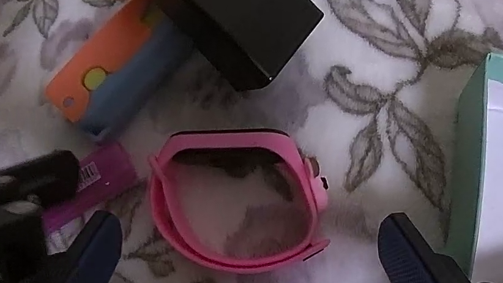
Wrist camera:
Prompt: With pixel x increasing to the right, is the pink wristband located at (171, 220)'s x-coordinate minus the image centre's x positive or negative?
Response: negative

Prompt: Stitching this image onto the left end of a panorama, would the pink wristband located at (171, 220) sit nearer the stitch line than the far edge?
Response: no

